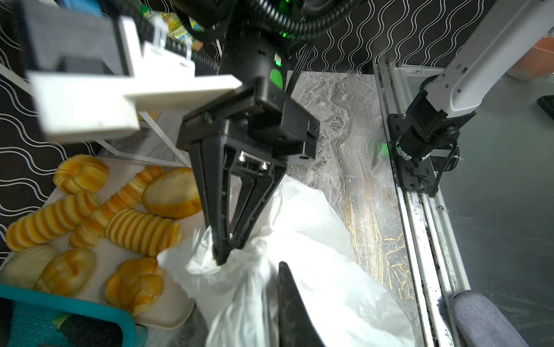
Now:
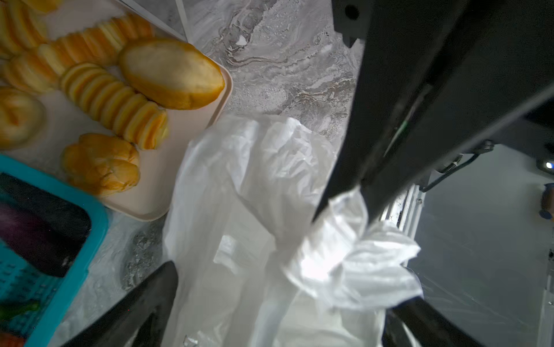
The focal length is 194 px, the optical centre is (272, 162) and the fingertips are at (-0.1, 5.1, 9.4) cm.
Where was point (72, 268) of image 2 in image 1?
out of view
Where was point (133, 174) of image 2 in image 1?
[158, 284]
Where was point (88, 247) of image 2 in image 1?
out of view
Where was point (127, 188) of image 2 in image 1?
[155, 298]
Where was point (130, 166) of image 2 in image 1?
[155, 278]
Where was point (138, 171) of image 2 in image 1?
[162, 279]
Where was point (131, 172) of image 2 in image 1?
[156, 283]
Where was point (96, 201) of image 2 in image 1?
[129, 317]
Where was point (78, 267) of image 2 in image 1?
out of view
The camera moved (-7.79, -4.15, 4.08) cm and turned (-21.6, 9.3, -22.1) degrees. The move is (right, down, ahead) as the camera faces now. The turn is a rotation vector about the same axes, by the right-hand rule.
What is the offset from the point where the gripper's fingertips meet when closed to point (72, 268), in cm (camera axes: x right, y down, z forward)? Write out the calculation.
Match in image 1: out of view, so can't triangulate
Depth by eye ≈ 19.1 cm
Right of the camera ≈ -19.7 cm
Down from the camera ≈ 9.8 cm
Offset = (right, down, depth) − fingertips = (-19.7, 9.8, 19.1) − (-0.1, 5.1, 9.4) = (-19.6, 4.7, 9.7) cm
Between the fingers? no
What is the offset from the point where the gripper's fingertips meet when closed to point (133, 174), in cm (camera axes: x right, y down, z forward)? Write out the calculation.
Match in image 1: (158, 284)
Lens distortion: small
Without the rotation = (158, 284) rotated by (21.6, -9.3, 22.1) degrees = (102, 153)
Parallax in x = 102 − 133 = -31 px
Pixels from centre = 102 − 272 = -170 px
Depth = (focal length × move right − pixels from centre × move ahead) / parallax = (194 × (-7.79) − (-170) × 4.08) / (-31) = (-1511.26 − (-693.6)) / (-31) = -817.66 / (-31) = 26.4 cm
Right of the camera = (x − centre x) × depth / focal length = (133 − 272) × 26.4 / 194 = -18.9 cm
Down from the camera = (y − centre y) × depth / focal length = (174 − 162) × 26.4 / 194 = 1.6 cm
Offset = (right, down, depth) − fingertips = (-18.9, 1.6, 26.4) − (-0.1, 5.1, 9.4) = (-18.8, -3.5, 17.0) cm
Between the fingers? no
